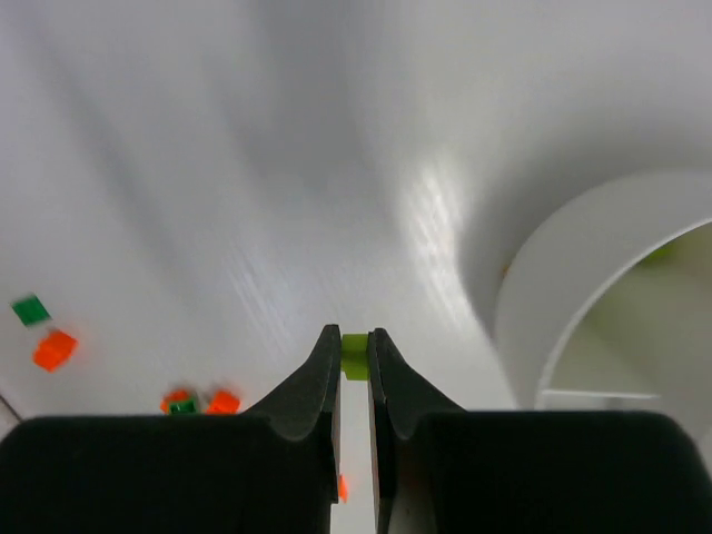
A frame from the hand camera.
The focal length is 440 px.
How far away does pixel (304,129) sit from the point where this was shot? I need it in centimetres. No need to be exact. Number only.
22
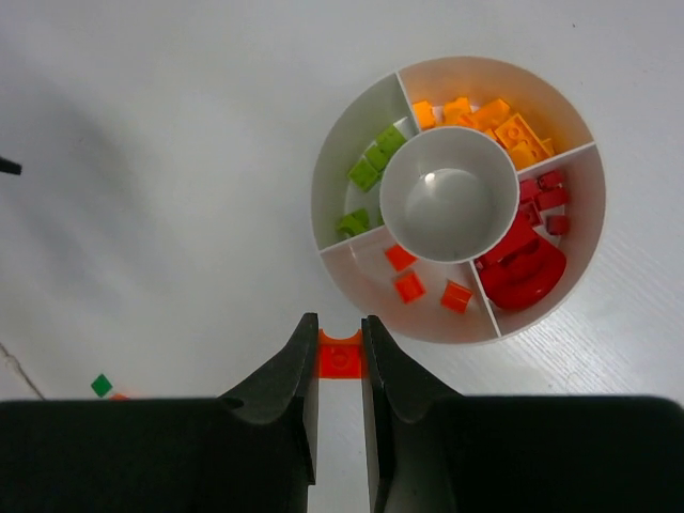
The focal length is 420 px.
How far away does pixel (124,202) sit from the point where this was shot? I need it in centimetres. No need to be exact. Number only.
37
